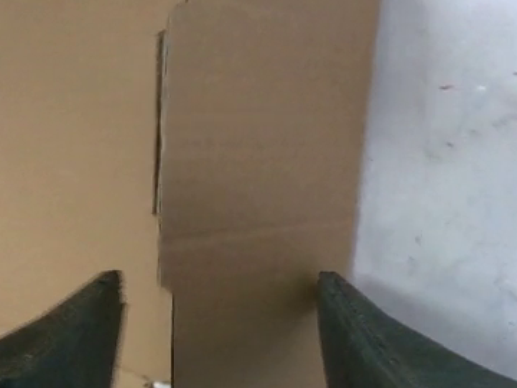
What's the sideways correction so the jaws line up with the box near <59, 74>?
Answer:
Left 5.8 centimetres.
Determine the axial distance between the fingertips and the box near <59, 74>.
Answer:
8.4 centimetres.
